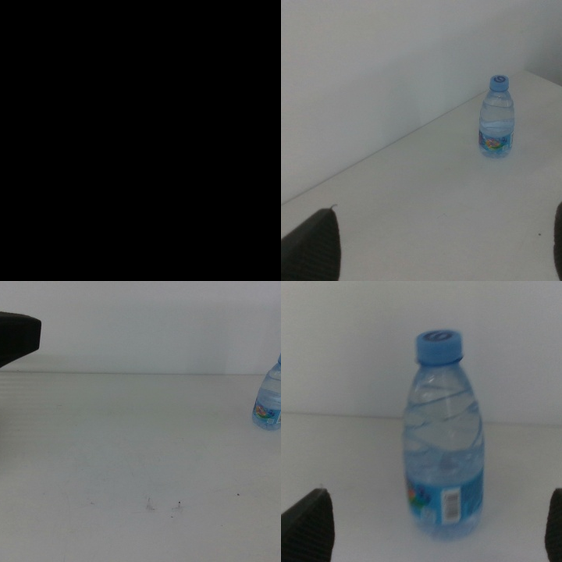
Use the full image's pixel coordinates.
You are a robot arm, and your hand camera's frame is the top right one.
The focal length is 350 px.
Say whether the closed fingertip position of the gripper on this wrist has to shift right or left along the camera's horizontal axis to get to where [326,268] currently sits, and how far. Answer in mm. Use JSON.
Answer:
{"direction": "left", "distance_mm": 37}

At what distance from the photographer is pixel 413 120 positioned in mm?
774

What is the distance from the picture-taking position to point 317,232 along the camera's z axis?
0.100 m

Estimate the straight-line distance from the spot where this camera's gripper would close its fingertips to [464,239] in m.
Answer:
0.472

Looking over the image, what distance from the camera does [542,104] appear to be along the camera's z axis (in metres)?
0.807

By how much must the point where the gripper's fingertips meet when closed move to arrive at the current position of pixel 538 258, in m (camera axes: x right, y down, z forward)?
(0.167, 0.145, 0.408)

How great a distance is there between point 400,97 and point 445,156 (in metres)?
0.150

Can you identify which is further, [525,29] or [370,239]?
[525,29]

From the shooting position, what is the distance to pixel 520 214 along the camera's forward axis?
591 millimetres

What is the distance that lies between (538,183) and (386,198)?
27.7 cm

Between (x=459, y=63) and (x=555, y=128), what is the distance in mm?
249

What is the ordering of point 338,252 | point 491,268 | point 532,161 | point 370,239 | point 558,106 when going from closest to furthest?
point 338,252 → point 491,268 → point 370,239 → point 532,161 → point 558,106

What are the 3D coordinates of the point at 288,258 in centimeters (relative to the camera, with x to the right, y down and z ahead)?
(-3.2, 2.8, 8.6)

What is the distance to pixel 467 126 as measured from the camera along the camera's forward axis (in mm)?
781

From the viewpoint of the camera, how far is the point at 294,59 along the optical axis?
54.4cm

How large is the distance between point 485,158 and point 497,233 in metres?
0.176

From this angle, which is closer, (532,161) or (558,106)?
(532,161)

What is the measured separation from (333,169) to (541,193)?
394 millimetres

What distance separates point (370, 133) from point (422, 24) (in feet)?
0.767

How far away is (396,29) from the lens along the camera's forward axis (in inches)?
24.90

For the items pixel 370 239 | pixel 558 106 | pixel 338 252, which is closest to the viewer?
pixel 338 252

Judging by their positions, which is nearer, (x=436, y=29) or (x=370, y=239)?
(x=370, y=239)

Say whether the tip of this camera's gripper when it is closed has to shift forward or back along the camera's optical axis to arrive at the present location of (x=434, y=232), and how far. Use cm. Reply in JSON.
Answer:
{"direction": "forward", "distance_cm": 46.6}

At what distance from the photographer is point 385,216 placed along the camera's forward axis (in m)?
0.623

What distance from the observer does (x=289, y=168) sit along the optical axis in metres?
0.636

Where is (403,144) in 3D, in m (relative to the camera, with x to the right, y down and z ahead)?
(-0.038, 0.008, 0.762)

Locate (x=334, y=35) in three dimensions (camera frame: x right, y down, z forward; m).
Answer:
(-0.137, -0.166, 0.565)
